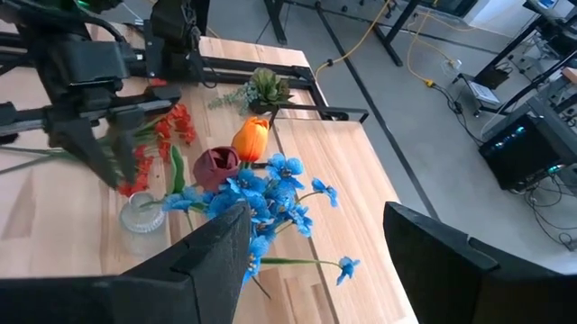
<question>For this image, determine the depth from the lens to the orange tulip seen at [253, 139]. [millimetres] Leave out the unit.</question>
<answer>267</answer>
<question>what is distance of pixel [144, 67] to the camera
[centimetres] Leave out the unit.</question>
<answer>64.9</answer>
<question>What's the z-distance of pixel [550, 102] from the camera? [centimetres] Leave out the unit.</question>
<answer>264.2</answer>
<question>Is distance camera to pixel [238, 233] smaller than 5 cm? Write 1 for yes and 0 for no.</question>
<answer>0</answer>
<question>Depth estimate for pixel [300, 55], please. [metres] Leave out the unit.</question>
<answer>0.934</answer>
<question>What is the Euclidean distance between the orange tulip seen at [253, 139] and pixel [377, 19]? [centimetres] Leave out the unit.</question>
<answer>378.1</answer>
